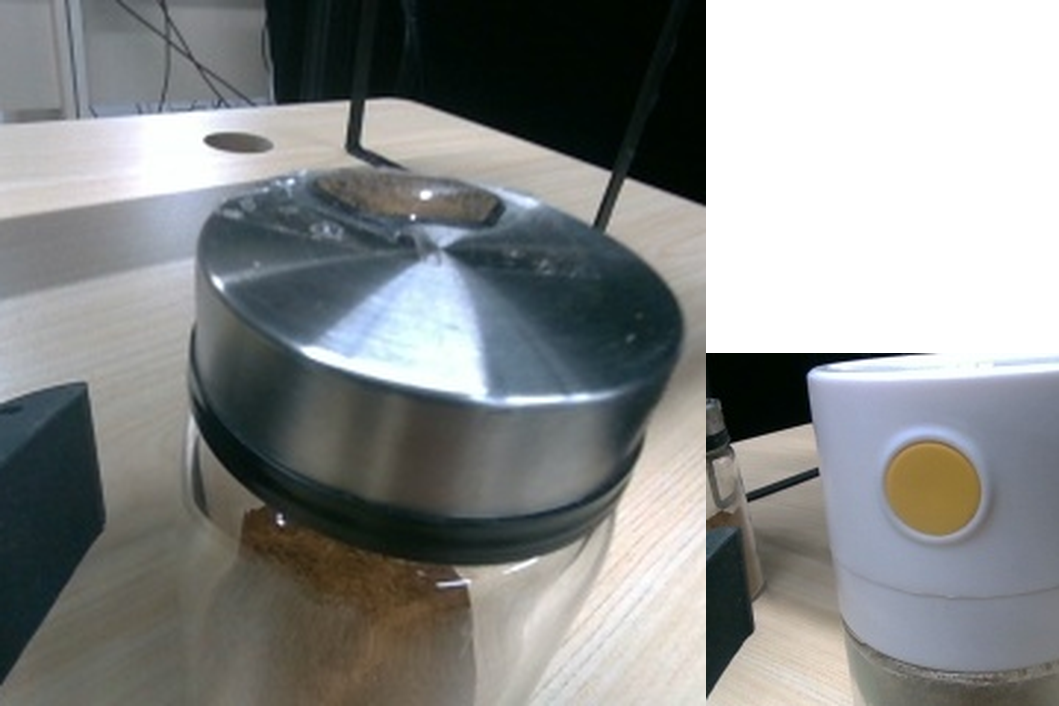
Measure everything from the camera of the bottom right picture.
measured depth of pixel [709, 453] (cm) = 28.6
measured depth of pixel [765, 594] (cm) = 33.4
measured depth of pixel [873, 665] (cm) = 11.8
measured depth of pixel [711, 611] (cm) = 8.4
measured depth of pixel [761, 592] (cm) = 34.0
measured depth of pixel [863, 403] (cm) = 8.8
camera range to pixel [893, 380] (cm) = 8.3
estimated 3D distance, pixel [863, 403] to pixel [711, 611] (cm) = 4.5
